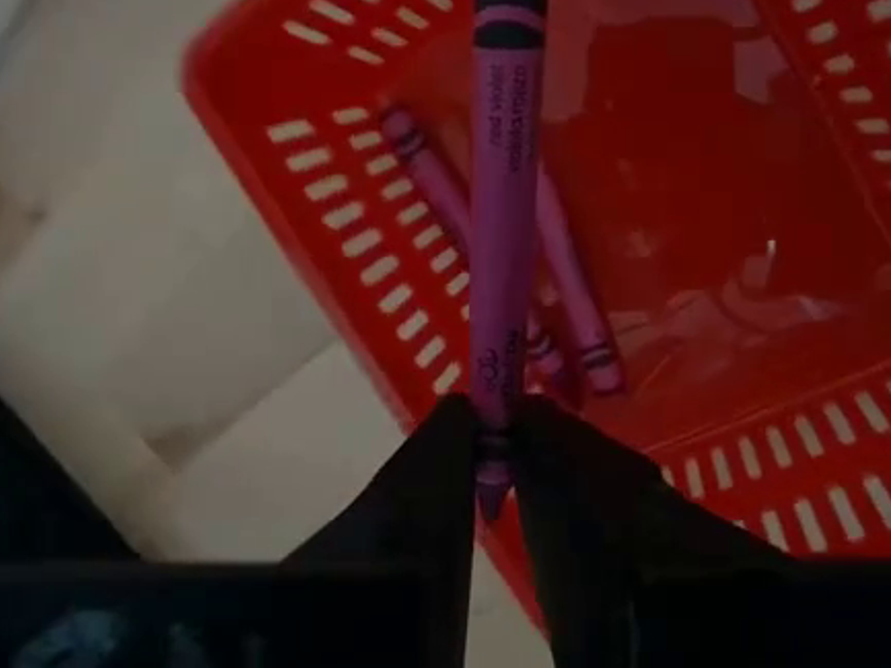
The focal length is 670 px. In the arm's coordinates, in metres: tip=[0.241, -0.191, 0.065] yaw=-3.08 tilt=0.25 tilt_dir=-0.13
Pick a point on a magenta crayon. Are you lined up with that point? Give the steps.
Magenta crayon: pixel (593, 340)
Where the gripper would land: (546, 297)
Error right in the picture ≈ 0.012 m
Error up in the picture ≈ -0.009 m
Picture right, in the arm's axes = (cos(yaw), sin(yaw)) = (cos(-3.08), sin(-3.08)) = (-0.998, -0.062)
Picture up, in the arm's axes = (-sin(yaw), cos(yaw)) = (0.062, -0.998)
Move = error right × picture right + error up × picture up = 0.012 × (-0.998, -0.062) + (-0.009) × (0.062, -0.998) = (-0.013, 0.008) m
Target = tip + move = (0.241, -0.191) + (-0.013, 0.008) = (0.228, -0.183) m
Length of the move = √((-0.013)² + 0.008²) = 0.015 m
Lined up (within 0.02 m)? 0.015 < 0.02, so yes
